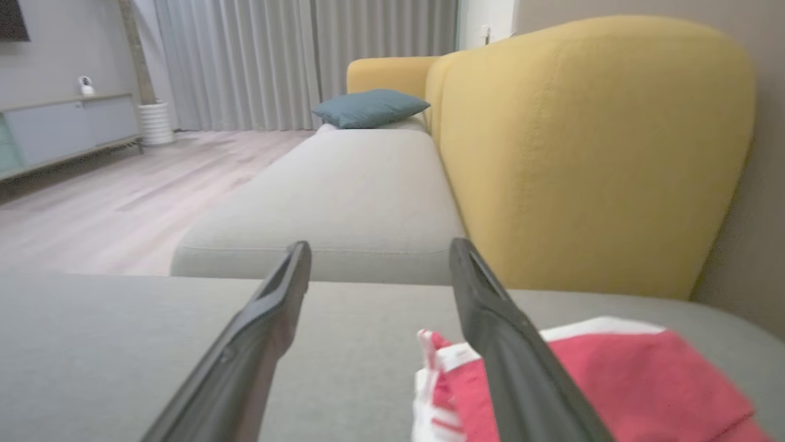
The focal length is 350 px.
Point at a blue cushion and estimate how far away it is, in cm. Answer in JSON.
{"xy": [364, 110], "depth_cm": 162.3}
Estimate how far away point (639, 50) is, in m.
0.396
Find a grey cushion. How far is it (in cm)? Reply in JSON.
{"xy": [355, 196], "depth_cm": 74.7}
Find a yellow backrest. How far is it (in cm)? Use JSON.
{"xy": [597, 108], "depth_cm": 41.3}
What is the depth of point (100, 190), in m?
2.000
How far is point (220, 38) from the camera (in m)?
3.449
